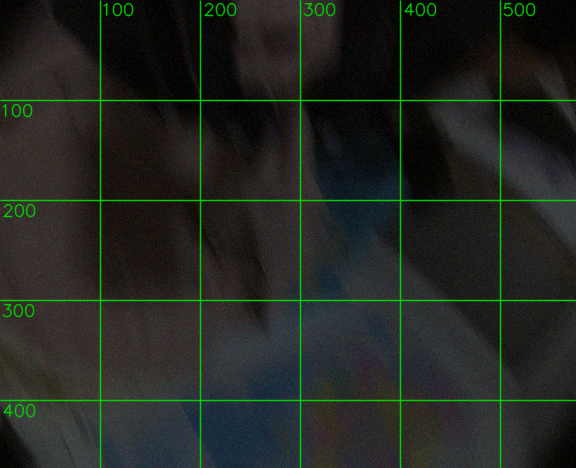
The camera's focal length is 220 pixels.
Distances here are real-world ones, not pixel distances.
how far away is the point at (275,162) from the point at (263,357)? roughly 345 millimetres
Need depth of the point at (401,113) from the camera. roughly 62 millimetres
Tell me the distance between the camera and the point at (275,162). roughly 90 millimetres
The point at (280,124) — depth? roughly 78 millimetres
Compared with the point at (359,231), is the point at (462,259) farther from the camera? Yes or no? yes
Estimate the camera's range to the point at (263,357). roughly 338 millimetres
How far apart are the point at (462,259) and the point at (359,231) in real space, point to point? roughly 1241 millimetres
